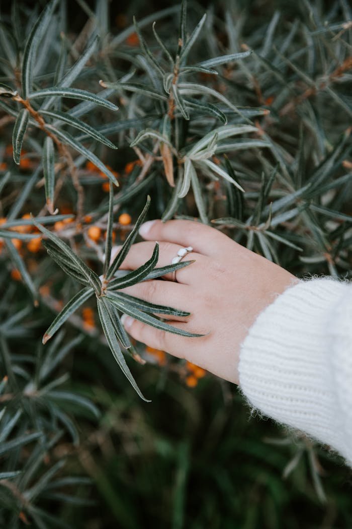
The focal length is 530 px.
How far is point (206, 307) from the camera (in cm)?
29.7
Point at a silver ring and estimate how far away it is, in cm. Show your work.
Pixel: (179, 258)
Edge pixels: (171, 280), (187, 246)
Span in pixels = √((187 − 171)² + (280 − 246)²) = 38 px
Real span ≈ 2.2 cm
Distance from the camera = focal length × real span / span in pixels = 530 × 2.2 / 38 = 30.7 cm
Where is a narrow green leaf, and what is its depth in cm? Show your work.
Pixel: (115, 345)
Edge pixels: (96, 299), (146, 401)
Span in pixels = √((146 − 96)² + (401 − 299)²) = 114 px
Real span ≈ 6.1 cm
Distance from the camera = focal length × real span / span in pixels = 530 × 6.1 / 114 = 28.4 cm
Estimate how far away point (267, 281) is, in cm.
30.1
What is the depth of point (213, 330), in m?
0.295
